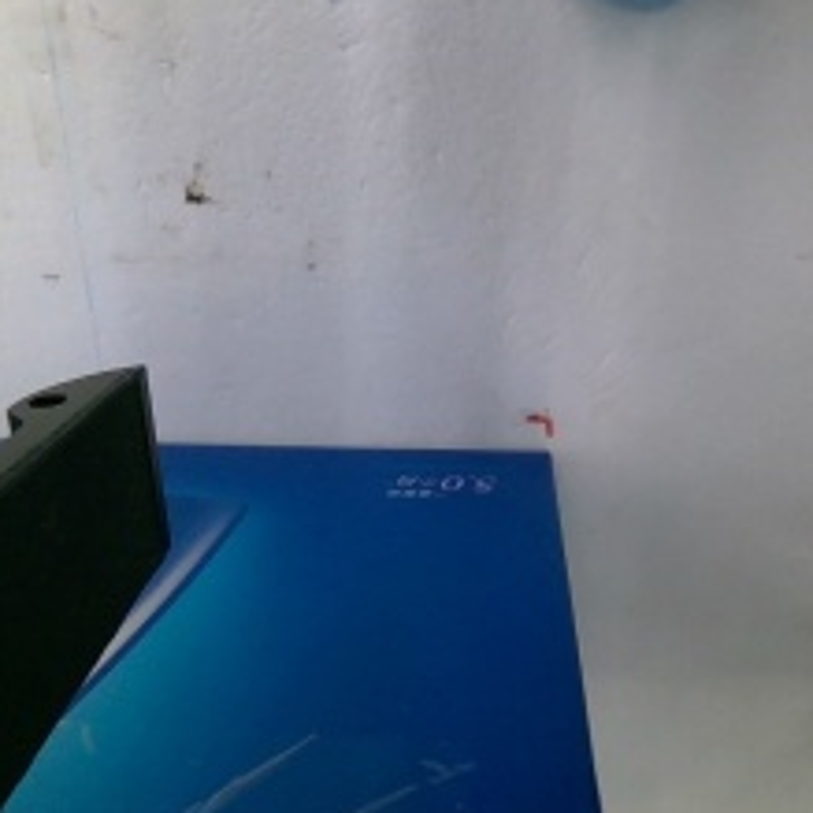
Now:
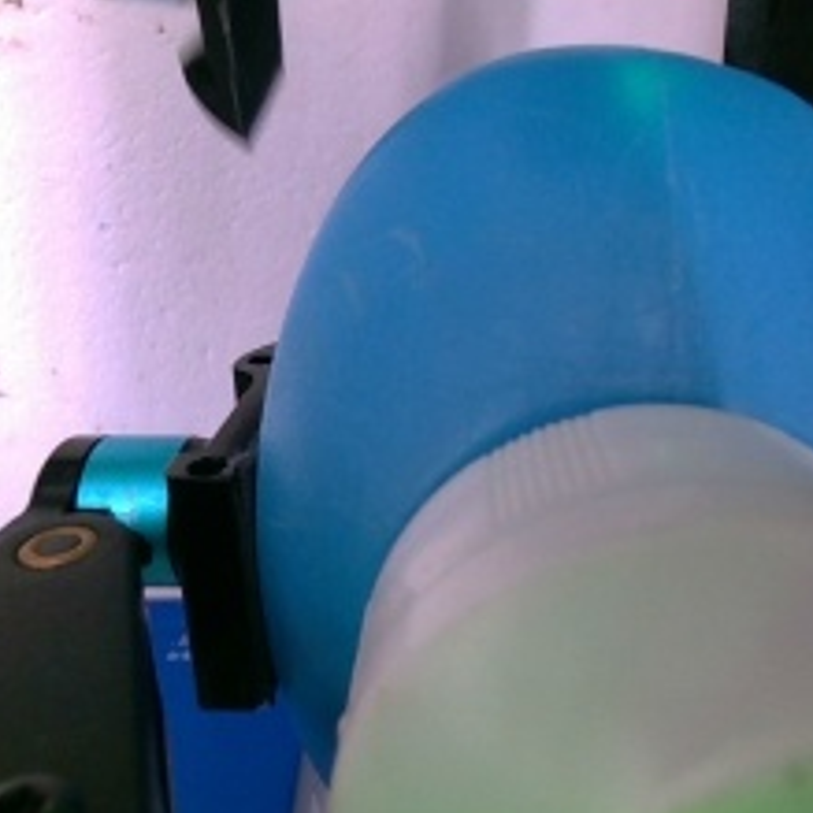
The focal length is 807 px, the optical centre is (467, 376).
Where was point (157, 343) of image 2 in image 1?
[384, 141]
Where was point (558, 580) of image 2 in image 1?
out of view
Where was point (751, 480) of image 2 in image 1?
out of view
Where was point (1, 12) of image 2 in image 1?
out of view
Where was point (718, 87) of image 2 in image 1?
out of view
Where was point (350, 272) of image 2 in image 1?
moved
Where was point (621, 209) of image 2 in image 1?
out of view
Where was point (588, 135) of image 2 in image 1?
out of view
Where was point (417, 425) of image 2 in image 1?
out of view
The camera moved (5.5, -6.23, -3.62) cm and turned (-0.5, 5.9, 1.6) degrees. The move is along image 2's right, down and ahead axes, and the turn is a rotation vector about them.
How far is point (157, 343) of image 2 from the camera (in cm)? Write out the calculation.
Same point in image 1: (384, 141)
Lens distortion: small
Corrected for the turn = (384, 141) rotated by (0.5, -5.9, -1.6) degrees = (292, 133)
Disparity in y = 133 − 343 = -210 px
Pixels from centre = 133 − 376 = -243 px
Depth = (focal length × move down − pixels from centre × move ahead) ÷ disparity = (807 × (-6.23) − (-243) × (-3.62)) ÷ (-210) = (-5027.61 − 879.66) ÷ (-210) = -5907.27 ÷ (-210) = 28.1 cm
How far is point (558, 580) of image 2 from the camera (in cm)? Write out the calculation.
Same point in image 1: out of view, so can't triangulate
Estimated depth ≈ 6.0 cm
